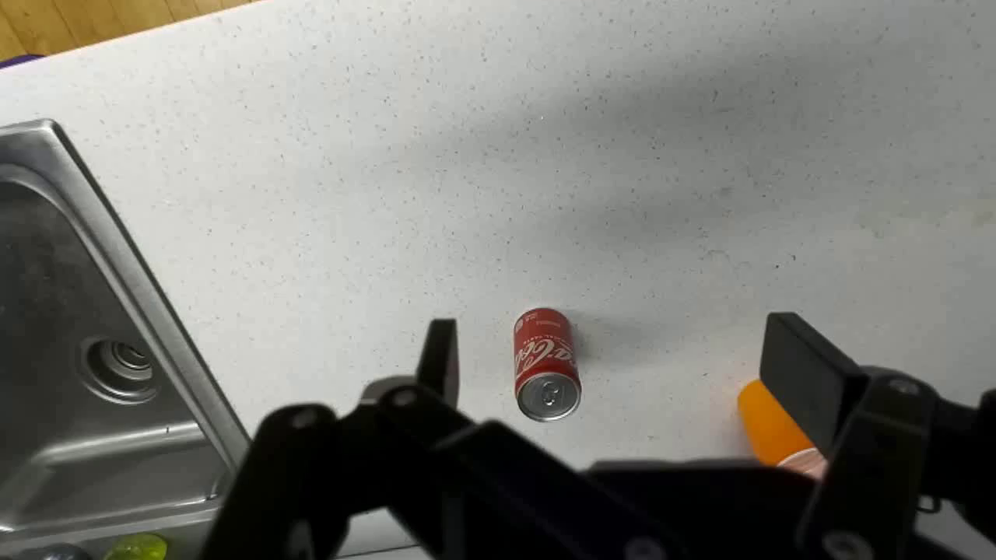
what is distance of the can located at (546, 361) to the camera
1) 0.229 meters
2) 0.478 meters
2
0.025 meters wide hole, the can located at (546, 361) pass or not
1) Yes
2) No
2
